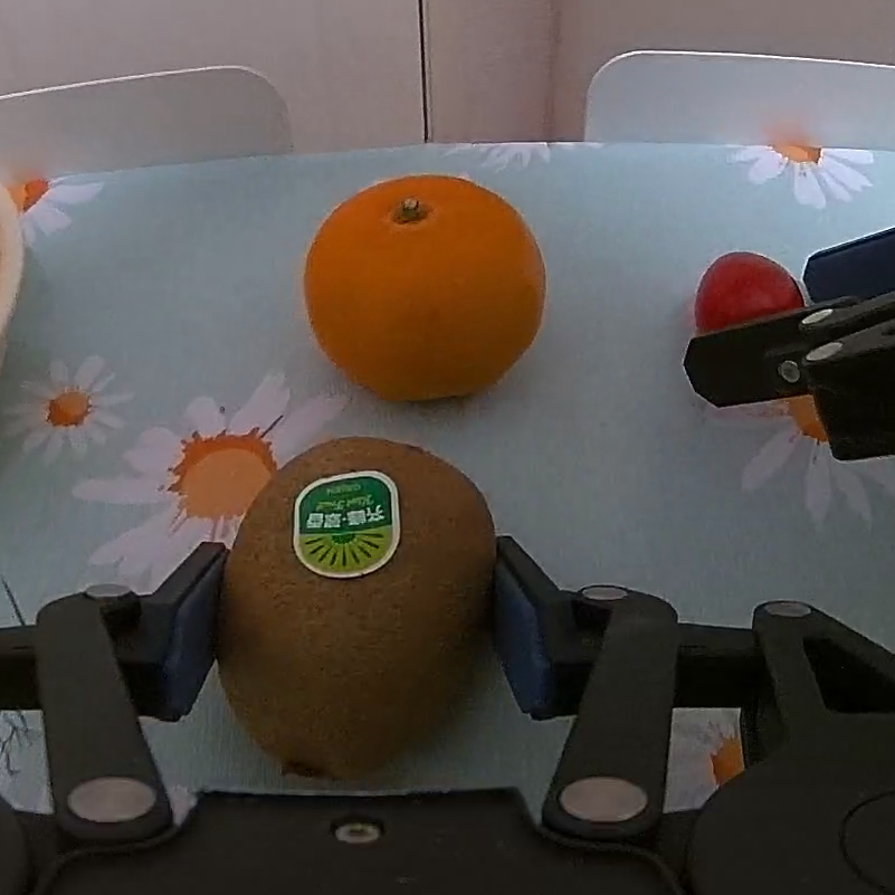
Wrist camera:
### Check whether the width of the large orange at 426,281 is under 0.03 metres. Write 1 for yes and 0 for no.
0

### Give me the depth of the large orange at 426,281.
0.184 metres.

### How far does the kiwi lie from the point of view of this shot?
0.124 metres.

